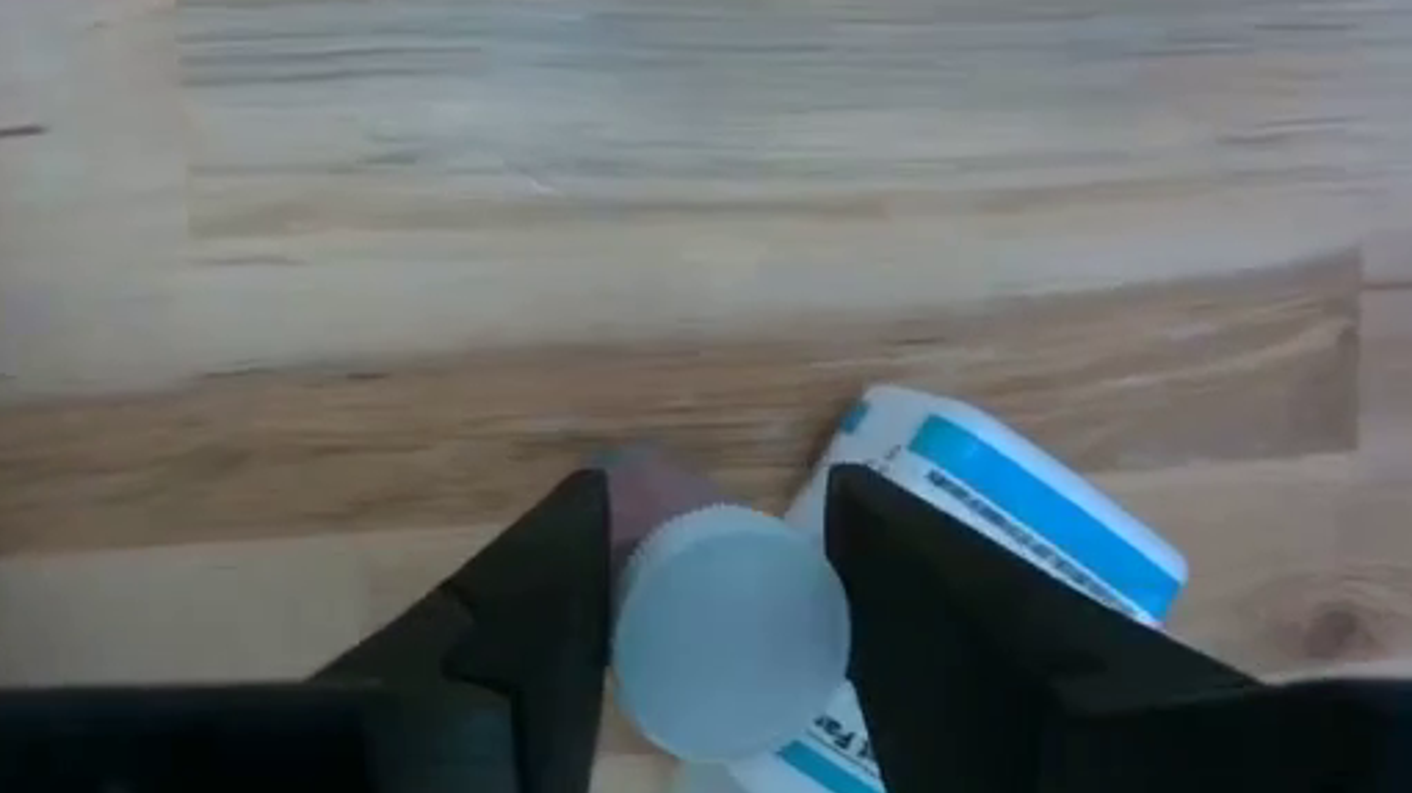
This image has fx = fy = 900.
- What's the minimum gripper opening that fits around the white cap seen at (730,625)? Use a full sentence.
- From the image, the width of the white cap seen at (730,625) is estimated at 24 millimeters.
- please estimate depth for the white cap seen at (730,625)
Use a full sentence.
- In this image, the depth of the white cap seen at (730,625) is roughly 91 millimeters.
